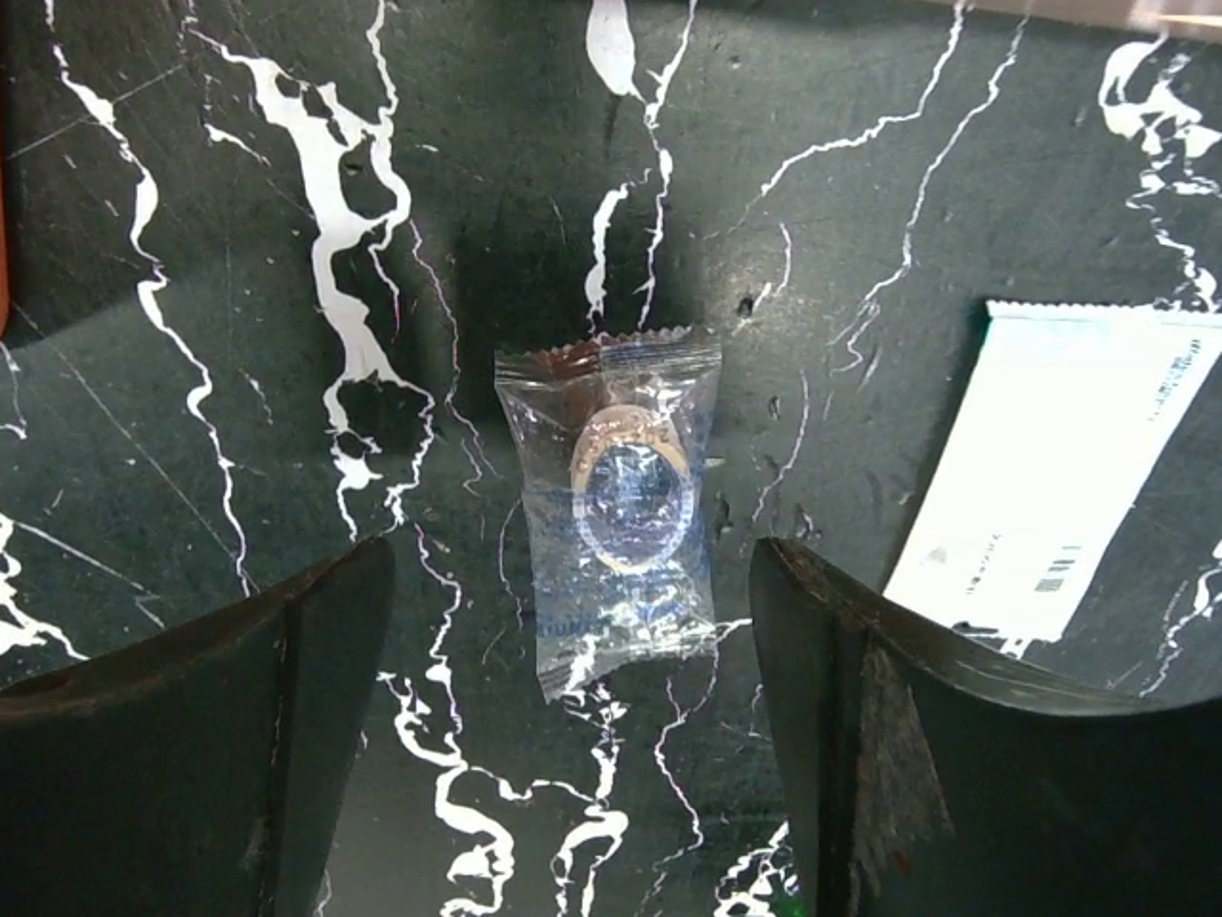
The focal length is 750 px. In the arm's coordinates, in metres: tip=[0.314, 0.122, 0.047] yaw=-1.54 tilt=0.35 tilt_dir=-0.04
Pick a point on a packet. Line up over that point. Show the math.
Packet: pixel (608, 415)
Where the gripper would land: (571, 494)
Offset right in the picture ≈ 0.008 m
Offset up in the picture ≈ 0.016 m
Picture right, in the arm's axes = (cos(yaw), sin(yaw)) = (cos(-1.54), sin(-1.54)) = (0.031, -1.000)
Picture up, in the arm's axes = (-sin(yaw), cos(yaw)) = (1.000, 0.031)
Move = offset right × picture right + offset up × picture up = 0.008 × (0.031, -1.000) + 0.016 × (1.000, 0.031) = (0.016, -0.008) m
New position = tip + move = (0.314, 0.122) + (0.016, -0.008) = (0.330, 0.114) m
Distance to move = √(0.016² + (-0.008)²) = 0.018 m
Lined up before the move (within 0.02 m)? 0.018 < 0.02, so yes
